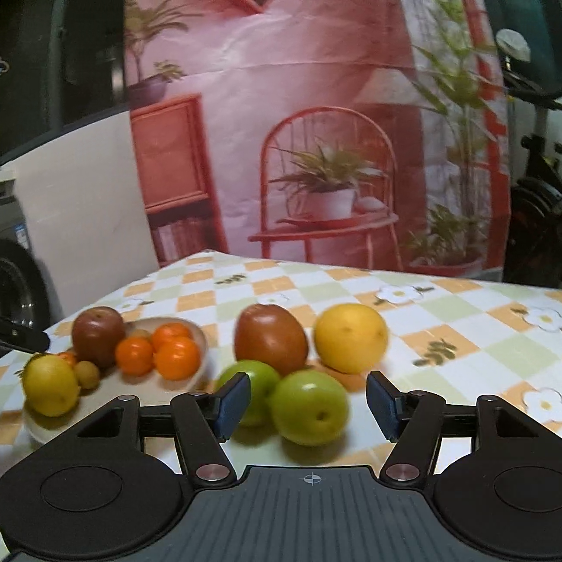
Work out whether the exercise bike at <543, 256> or the plate at <154, 391> is the more distant one. Answer in a sentence. -> As for the exercise bike at <543, 256> and the plate at <154, 391>, the farther away is the exercise bike.
Quick one: depth of the round reddish-brown apple at <98, 330>, in centimeters? Answer in a sentence. -> The round reddish-brown apple at <98, 330> appears at a camera distance of 26.3 cm.
In this picture, how far from the camera is the lemon at <350, 334>, in centimeters? Answer in a sentence. -> The lemon at <350, 334> has a depth from the camera of 22.6 cm.
